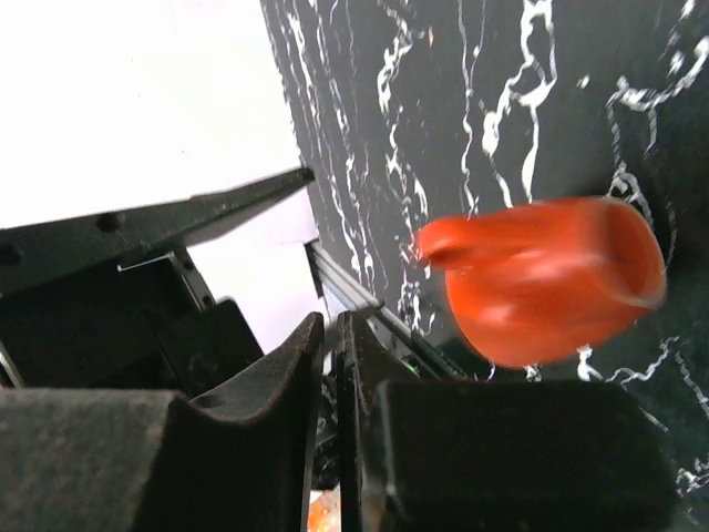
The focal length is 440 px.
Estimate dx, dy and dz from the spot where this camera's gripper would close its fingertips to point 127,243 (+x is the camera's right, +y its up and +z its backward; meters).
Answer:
(-0.076, 0.027, -0.010)

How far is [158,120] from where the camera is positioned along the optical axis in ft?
1.640

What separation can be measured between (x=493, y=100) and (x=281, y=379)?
0.173 meters

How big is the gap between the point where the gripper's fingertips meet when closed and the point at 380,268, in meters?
0.269

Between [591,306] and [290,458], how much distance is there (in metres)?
0.096

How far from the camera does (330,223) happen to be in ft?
1.688

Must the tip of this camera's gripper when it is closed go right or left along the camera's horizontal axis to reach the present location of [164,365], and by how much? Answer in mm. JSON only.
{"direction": "left", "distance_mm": 73}

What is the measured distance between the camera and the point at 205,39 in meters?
0.489

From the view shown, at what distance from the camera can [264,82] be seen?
532 mm

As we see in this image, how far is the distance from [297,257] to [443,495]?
62.2cm

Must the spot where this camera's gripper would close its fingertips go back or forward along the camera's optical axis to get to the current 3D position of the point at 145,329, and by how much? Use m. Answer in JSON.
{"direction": "forward", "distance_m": 0.031}

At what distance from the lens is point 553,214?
13.7cm

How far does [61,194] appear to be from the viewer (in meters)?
0.488

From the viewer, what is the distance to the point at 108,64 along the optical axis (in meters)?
0.460

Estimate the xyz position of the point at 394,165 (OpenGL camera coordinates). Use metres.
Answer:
(0.029, 0.075, -0.315)

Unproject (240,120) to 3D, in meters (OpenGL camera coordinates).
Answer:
(-0.141, 0.185, -0.536)

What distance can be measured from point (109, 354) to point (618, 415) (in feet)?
0.577

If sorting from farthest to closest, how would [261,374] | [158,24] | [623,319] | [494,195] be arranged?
[158,24], [494,195], [623,319], [261,374]

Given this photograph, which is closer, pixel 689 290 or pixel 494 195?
pixel 689 290

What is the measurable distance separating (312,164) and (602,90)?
0.373 meters

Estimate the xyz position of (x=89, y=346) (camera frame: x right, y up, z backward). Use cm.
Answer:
(-9.9, -2.8, -16.1)

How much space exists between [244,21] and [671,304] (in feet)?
1.687

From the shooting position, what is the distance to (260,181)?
177 mm

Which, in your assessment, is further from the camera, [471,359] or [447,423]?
[471,359]

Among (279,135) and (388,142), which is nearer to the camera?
(388,142)

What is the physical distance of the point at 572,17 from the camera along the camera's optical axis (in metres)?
0.152

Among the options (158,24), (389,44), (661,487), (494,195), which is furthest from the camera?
(158,24)
